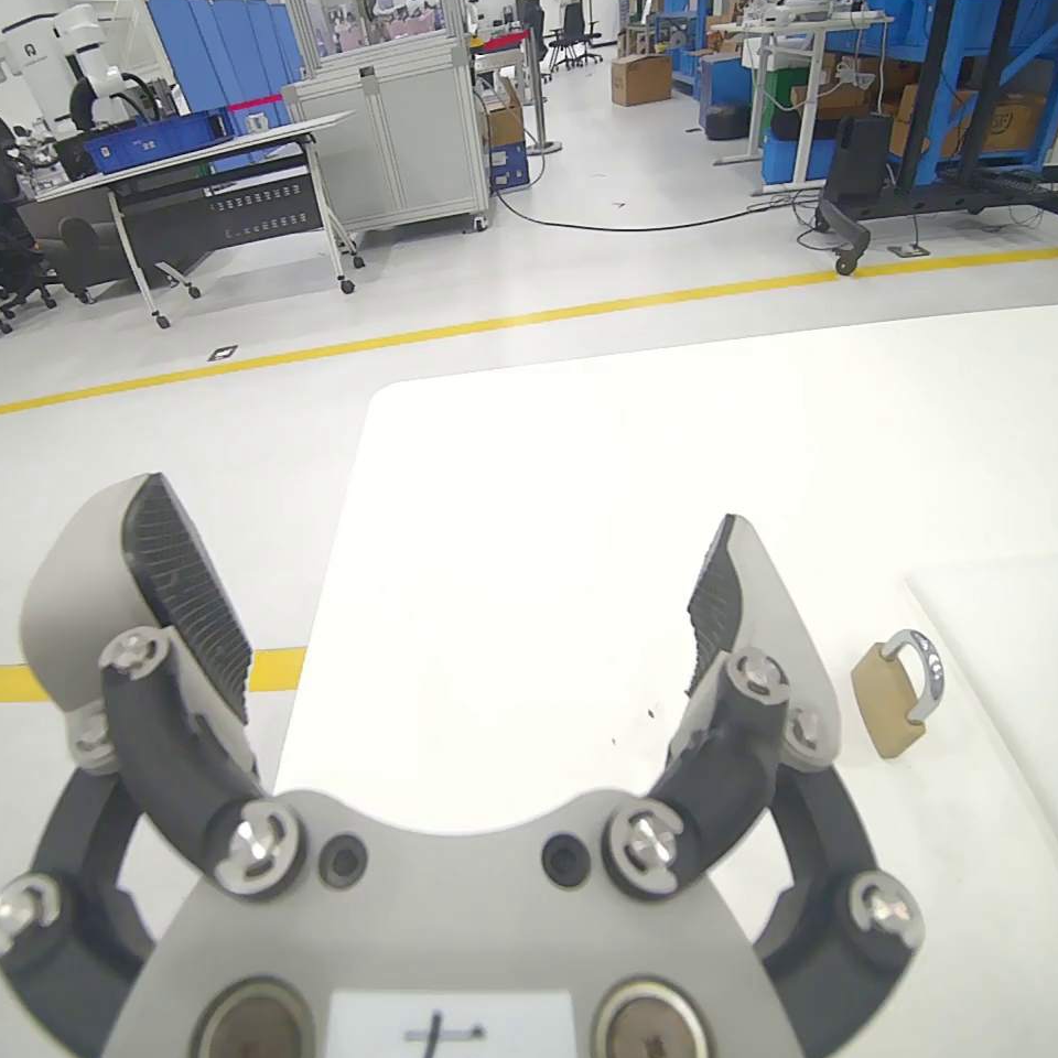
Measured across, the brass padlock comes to 42 mm.
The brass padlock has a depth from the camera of 236 mm.
